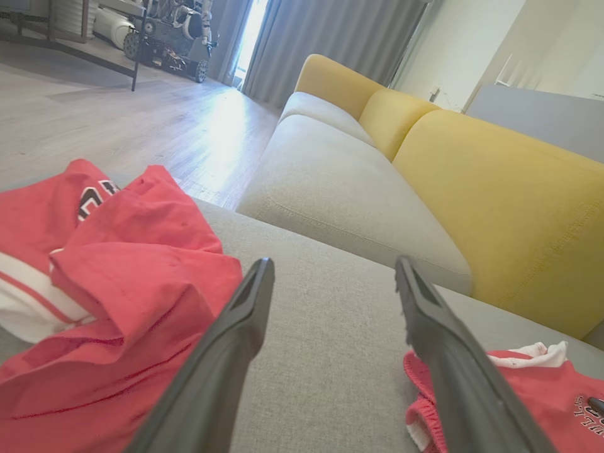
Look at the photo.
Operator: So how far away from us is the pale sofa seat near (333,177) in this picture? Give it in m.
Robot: It's roughly 0.78 m from the lens.
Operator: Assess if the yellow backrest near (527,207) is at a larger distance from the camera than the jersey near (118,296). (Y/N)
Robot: Y
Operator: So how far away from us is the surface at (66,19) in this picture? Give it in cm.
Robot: Roughly 250 cm from the viewpoint.
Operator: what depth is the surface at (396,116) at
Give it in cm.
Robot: I'd estimate 181 cm.
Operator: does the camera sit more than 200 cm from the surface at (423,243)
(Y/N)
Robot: N
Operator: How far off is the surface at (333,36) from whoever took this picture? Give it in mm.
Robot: About 3295 mm.
